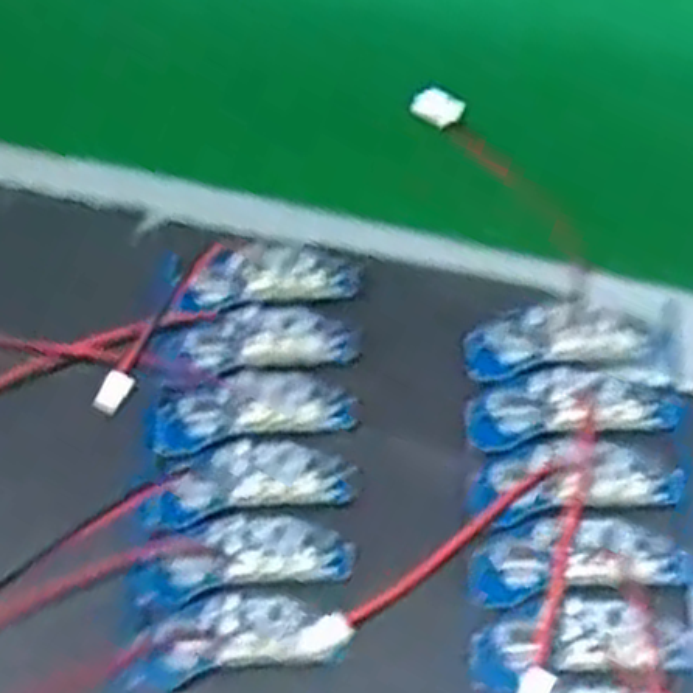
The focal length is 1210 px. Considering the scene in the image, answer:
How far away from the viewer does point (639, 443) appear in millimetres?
386

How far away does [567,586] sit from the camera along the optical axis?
14.29 inches

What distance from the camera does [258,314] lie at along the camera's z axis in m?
0.428

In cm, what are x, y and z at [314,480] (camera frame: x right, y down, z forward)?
(-1.0, 4.4, 39.4)

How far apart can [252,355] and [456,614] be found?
116 mm

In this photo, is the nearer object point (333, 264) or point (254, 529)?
point (254, 529)

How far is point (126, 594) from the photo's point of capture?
0.385 meters

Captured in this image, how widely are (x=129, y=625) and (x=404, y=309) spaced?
0.472 feet

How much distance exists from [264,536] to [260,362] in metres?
0.063

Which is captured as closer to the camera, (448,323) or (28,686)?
(28,686)

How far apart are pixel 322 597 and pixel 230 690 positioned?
39 mm

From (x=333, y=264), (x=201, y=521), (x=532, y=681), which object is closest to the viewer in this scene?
(x=532, y=681)

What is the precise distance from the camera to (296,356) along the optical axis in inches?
16.44

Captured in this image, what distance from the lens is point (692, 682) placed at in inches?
13.84

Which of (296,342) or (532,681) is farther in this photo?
(296,342)

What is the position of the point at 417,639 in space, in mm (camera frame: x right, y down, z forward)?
(21, 89, 363)

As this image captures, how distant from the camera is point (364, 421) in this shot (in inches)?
16.08

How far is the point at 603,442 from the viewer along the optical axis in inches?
15.23

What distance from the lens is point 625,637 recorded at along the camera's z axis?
1.170 feet

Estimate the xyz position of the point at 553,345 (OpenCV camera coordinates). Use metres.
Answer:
(0.070, 0.000, 0.407)

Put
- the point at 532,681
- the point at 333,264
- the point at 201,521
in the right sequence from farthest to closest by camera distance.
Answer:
1. the point at 333,264
2. the point at 201,521
3. the point at 532,681

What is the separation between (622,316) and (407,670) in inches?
5.56
